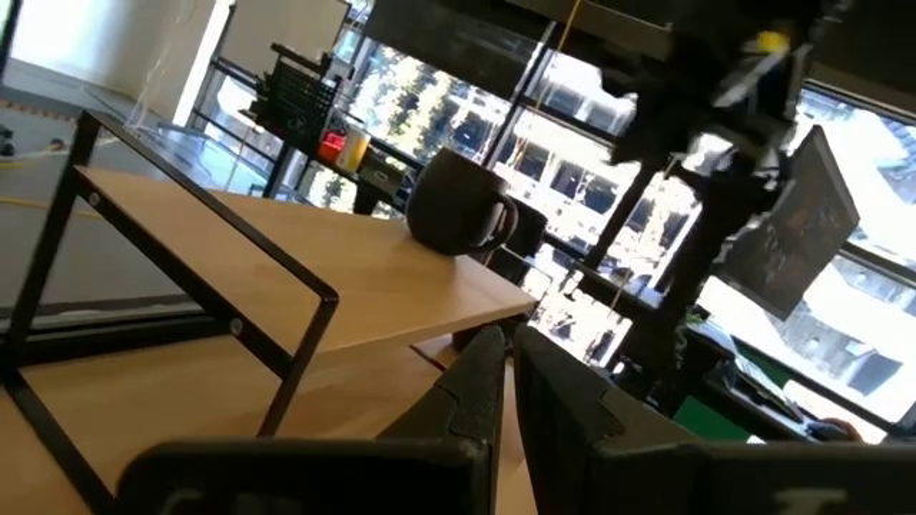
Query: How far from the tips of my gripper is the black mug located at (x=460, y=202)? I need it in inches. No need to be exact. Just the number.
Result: 16
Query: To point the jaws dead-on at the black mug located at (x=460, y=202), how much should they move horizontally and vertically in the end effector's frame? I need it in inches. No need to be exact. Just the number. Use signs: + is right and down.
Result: (-1, 2)
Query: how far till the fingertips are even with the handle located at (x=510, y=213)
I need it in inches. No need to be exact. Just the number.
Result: 16
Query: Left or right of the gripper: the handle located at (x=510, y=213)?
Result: right
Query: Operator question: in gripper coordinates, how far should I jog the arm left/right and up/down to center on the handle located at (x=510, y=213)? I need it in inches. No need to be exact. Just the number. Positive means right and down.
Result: (2, 3)
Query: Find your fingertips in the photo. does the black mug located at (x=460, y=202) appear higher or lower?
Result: higher
